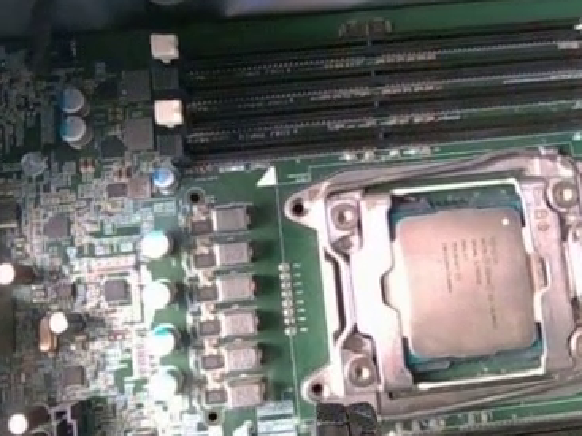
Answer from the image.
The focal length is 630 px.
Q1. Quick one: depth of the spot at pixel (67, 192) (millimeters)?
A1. 197 mm

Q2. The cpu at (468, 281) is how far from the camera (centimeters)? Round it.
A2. 19 cm

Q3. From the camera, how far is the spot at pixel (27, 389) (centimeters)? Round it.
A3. 19 cm

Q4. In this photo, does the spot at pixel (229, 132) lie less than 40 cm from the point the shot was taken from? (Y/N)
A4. Y

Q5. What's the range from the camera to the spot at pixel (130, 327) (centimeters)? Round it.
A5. 19 cm

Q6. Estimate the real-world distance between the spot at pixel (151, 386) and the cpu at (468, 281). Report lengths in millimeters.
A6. 98 mm

